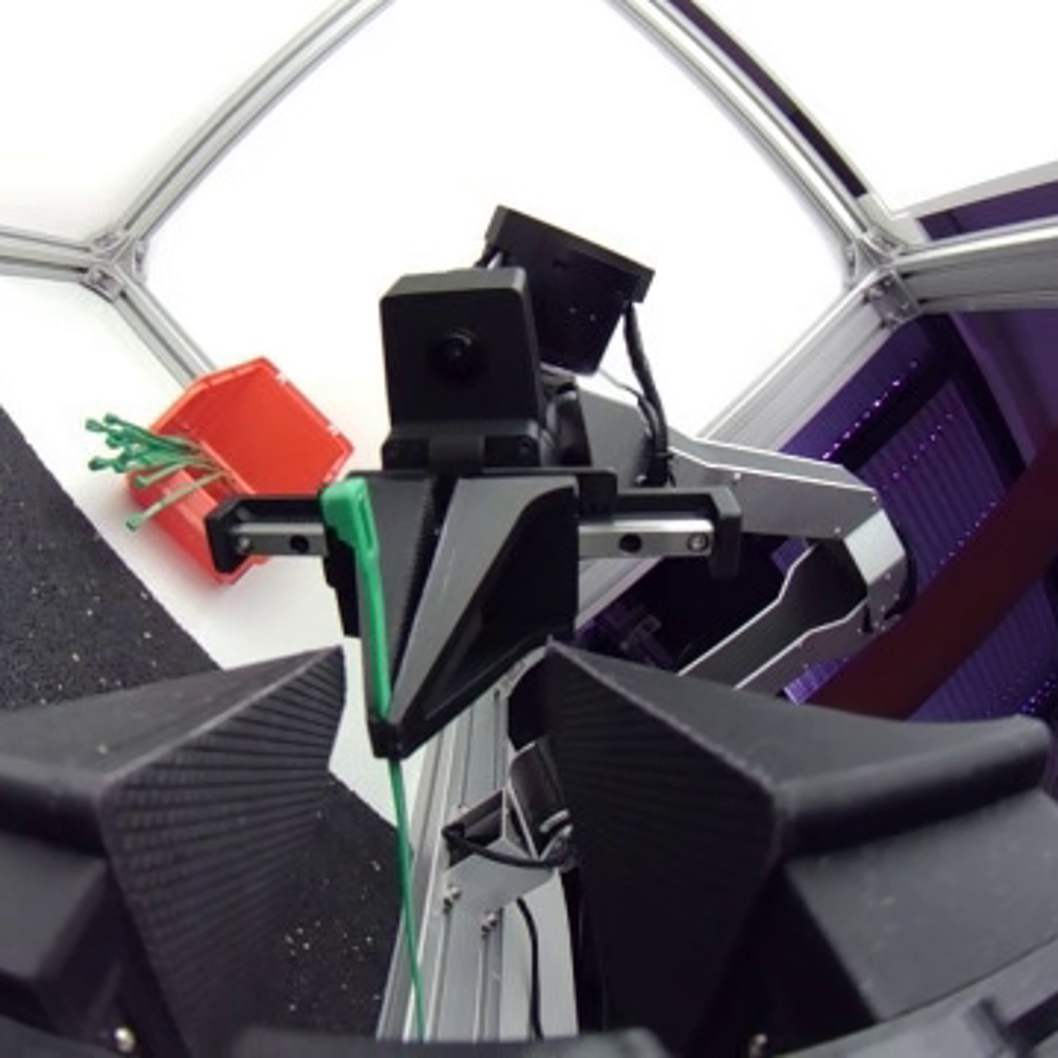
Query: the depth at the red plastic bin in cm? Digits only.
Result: 69.0
